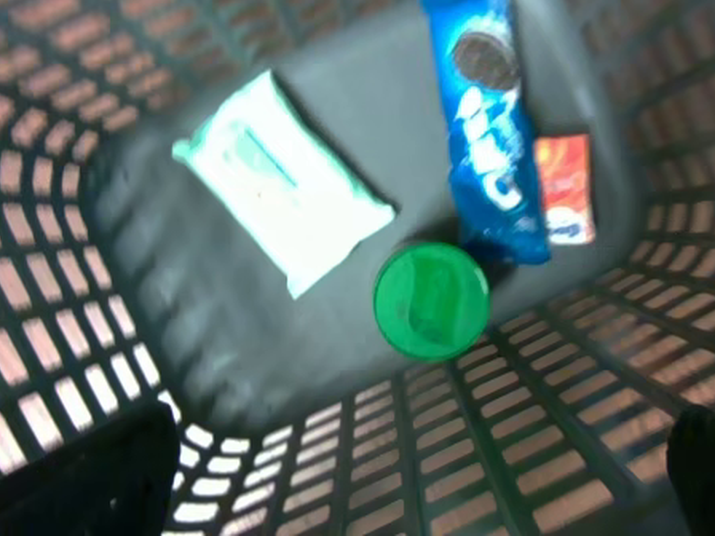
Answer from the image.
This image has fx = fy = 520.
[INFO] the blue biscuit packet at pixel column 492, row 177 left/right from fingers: 4.7 centimetres to the right
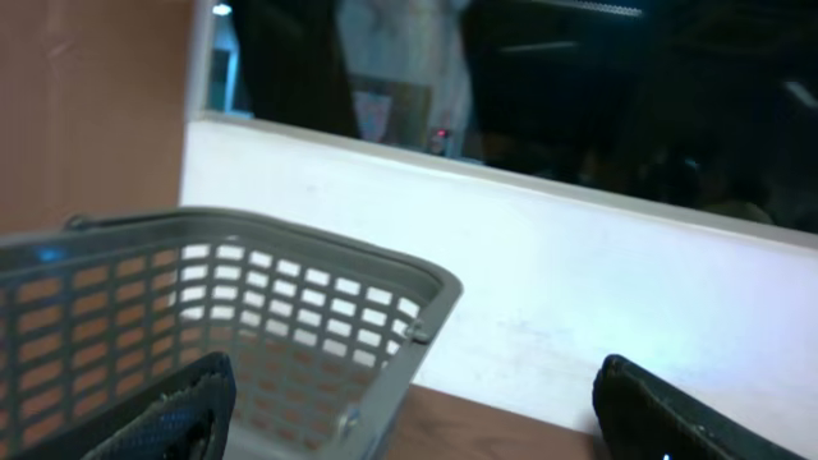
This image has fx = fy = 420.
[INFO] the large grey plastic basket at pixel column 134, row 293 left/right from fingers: 25.9 centimetres to the left
